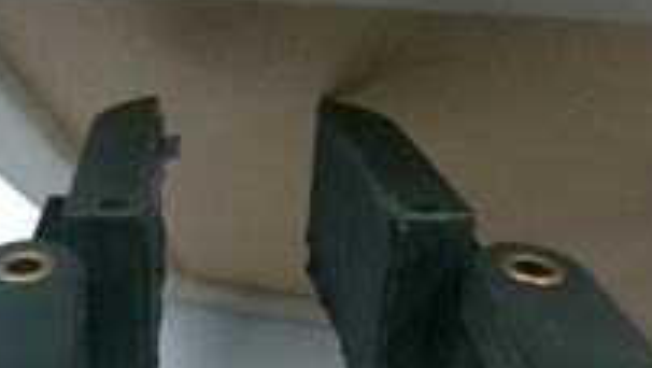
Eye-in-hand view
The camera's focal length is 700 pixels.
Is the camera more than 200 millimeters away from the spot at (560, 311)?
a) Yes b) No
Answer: b)
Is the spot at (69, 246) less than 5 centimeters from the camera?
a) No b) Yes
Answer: a)
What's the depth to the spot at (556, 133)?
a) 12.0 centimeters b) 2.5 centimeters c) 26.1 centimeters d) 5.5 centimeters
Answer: a)
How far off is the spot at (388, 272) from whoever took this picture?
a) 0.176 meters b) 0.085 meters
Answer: b)
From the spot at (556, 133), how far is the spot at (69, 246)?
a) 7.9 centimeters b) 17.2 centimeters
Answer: a)
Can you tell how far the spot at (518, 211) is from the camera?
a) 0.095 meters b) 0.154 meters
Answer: b)
